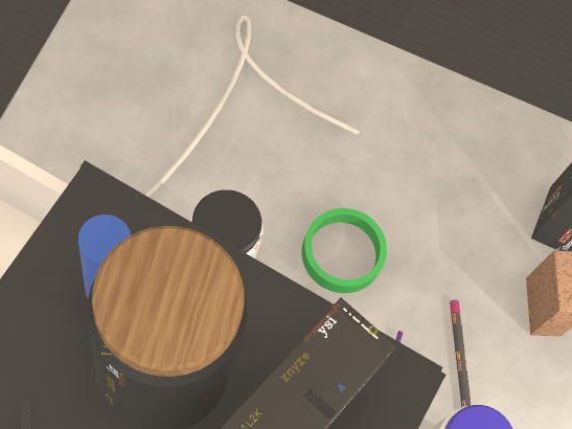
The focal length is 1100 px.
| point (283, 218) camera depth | 122.6 cm |
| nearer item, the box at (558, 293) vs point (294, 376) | point (294, 376) |
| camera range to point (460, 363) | 117.7 cm |
